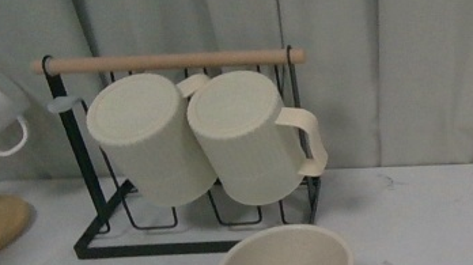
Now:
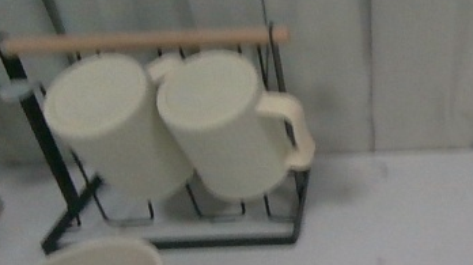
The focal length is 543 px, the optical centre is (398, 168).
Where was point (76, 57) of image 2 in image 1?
[110, 78]
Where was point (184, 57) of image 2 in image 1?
[209, 77]
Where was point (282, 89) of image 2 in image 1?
[297, 105]
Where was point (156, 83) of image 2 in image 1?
[187, 96]
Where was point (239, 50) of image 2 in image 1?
[259, 71]
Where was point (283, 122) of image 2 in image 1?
[298, 133]
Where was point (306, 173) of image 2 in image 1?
[318, 184]
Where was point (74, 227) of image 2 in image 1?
[103, 233]
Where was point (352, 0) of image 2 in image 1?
[361, 25]
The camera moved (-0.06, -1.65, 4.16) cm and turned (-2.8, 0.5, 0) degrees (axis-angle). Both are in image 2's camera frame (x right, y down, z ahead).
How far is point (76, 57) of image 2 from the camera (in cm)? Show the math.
Match in image 1: (110, 78)
Lens distortion: small
Without the rotation = (110, 78) rotated by (2.8, -0.5, 0) degrees = (101, 50)
Shift in x = 101 - 76 = 25 px
Pixels from centre = 101 - 398 = -297 px
Depth = (focal length * move right - pixels from centre * move ahead) / shift = (543 * (-0.06) - (-297) * 4.16) / 25 = (-32.58 - (-1235.52)) / 25 = 1202.94 / 25 = 48.1 cm
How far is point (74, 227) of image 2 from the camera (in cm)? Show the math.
Match in image 1: (103, 233)
Lens distortion: small
Without the rotation = (103, 233) rotated by (2.8, -0.5, 0) degrees = (98, 206)
Shift in x = 98 - 74 = 24 px
Pixels from centre = 98 - 398 = -300 px
Depth = (focal length * move right - pixels from centre * move ahead) / shift = (543 * (-0.06) - (-300) * 4.16) / 24 = (-32.58 - (-1248)) / 24 = 1215.42 / 24 = 50.6 cm
